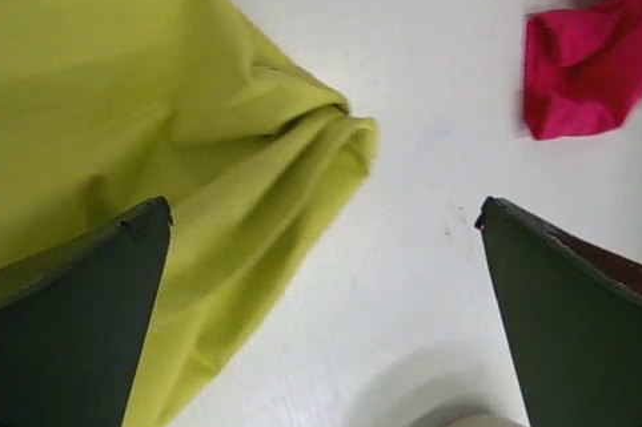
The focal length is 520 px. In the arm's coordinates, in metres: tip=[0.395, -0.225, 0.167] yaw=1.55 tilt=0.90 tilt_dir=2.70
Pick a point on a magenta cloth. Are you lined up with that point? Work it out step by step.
Magenta cloth: at (636, 7)
Spot straight below the gripper: (248, 177)
Offset right in the image ~ 0.285 m
Offset up in the image ~ 0.097 m
Image right, in the arm's axes = (cos(yaw), sin(yaw)) = (cos(1.55), sin(1.55)) = (0.021, 1.000)
Image up, in the arm's axes = (-sin(yaw), cos(yaw)) = (-1.000, 0.021)
Move = offset right * image right + offset up * image up = 0.285 * (0.021, 1.000) + 0.097 * (-1.000, 0.021) = (-0.091, 0.287) m
New position = tip + move = (0.395, -0.225) + (-0.091, 0.287) = (0.304, 0.062) m
Distance to move = sqrt((-0.091)**2 + 0.287**2) = 0.301 m
Lined up (within 0.02 m)? 0.301 >= 0.02, so no
